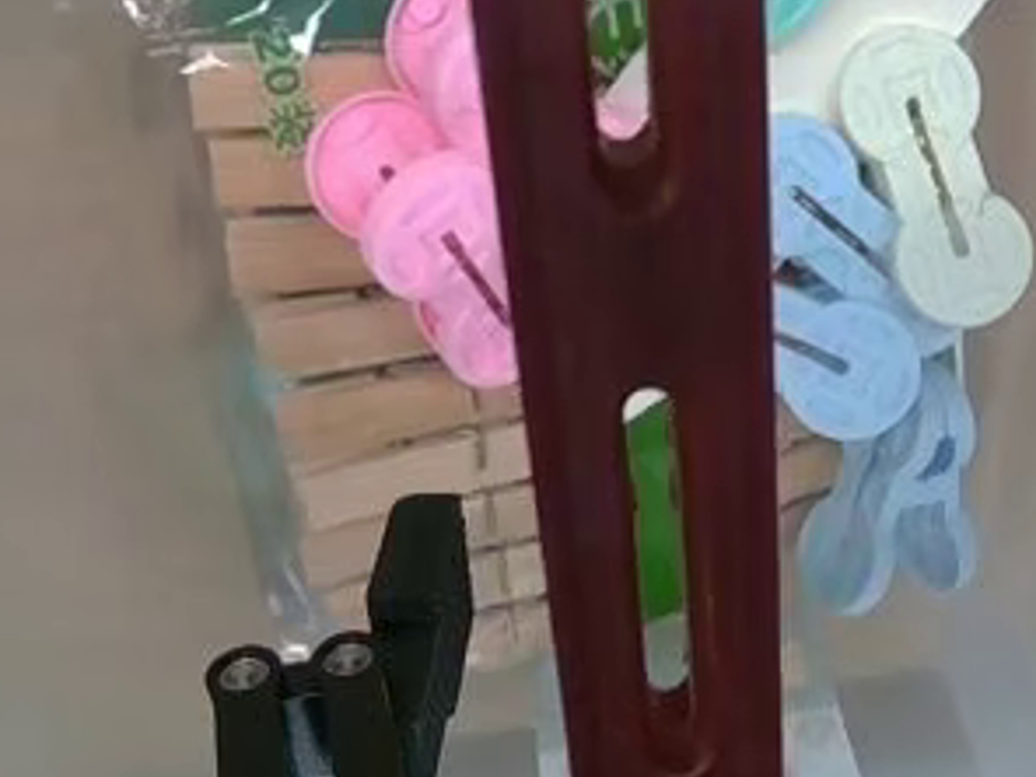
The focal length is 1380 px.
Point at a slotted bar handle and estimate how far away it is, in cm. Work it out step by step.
Location: (631, 243)
Opposite edges: (498, 196), (764, 185)
Span in pixels = √((764 − 498)² + (196 − 185)²) = 266 px
Physical span ≈ 2.0 cm
Depth = focal length × physical span ÷ span in pixels = 1380 × 2.0 ÷ 266 = 10.4 cm
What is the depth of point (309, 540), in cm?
25.8
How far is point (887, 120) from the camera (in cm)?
24.0
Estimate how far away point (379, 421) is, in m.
0.250
